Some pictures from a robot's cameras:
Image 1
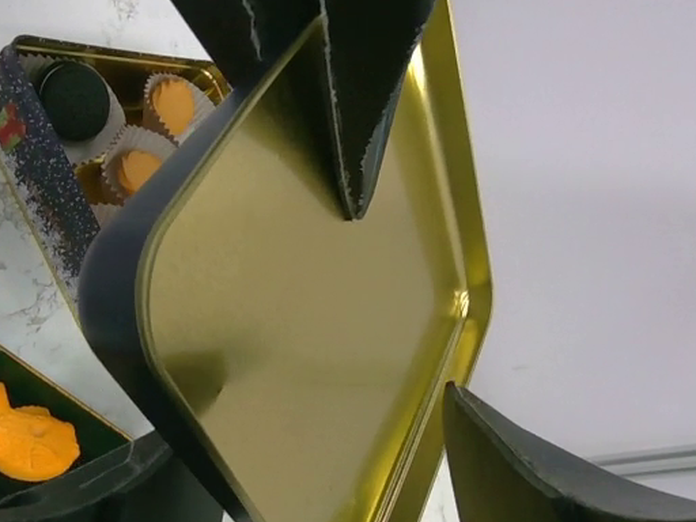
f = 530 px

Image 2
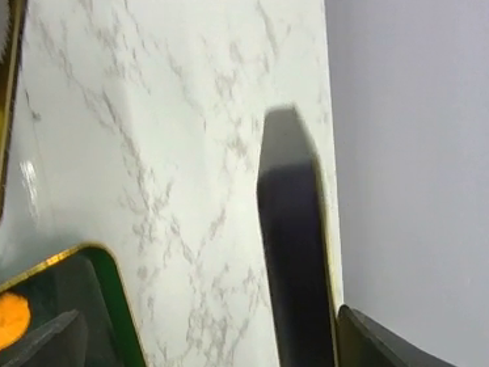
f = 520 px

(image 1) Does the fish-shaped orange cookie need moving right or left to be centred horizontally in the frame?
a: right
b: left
a
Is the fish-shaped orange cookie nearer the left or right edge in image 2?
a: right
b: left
b
